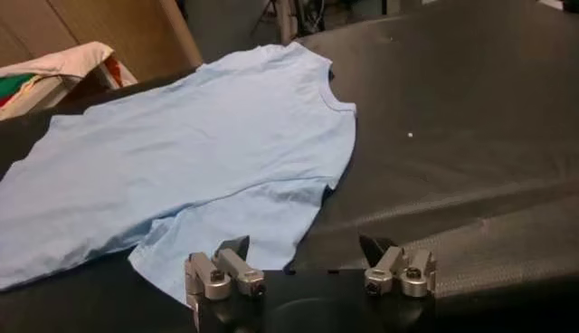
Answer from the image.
The distance between the lens and the spot at (181, 139) is 0.427 m.
The distance between the lens and the spot at (155, 176) is 0.371 m.
The distance between the lens and the spot at (251, 99) is 0.493 m.
The distance between the lens and the spot at (540, 181) is 0.294 m.
The distance between the lens and the spot at (154, 139) is 0.436 m.
The distance between the lens and the spot at (264, 105) is 0.472 m.
The estimated distance from the spot at (155, 176) to the spot at (264, 105) is 0.197 m.
The camera sees the spot at (75, 299) at a depth of 0.260 m.
